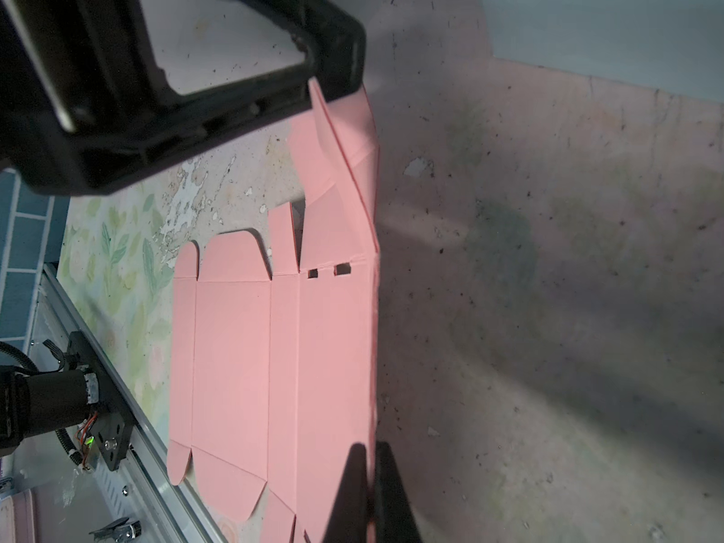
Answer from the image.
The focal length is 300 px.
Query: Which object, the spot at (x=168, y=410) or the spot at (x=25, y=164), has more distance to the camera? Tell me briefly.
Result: The spot at (x=168, y=410) is further away.
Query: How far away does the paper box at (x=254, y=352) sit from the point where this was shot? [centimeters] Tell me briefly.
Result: Depth: 23.1 cm.
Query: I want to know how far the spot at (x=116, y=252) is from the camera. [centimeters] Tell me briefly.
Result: Estimated at 39.4 cm.
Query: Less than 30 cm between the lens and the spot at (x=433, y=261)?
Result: yep
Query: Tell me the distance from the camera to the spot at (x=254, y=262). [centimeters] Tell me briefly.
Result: It's roughly 23.9 cm from the lens.
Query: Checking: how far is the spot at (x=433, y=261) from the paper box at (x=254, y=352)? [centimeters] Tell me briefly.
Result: Close to 14.9 cm.
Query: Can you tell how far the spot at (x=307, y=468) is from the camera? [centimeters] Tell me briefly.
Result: I'd say 15.3 cm.
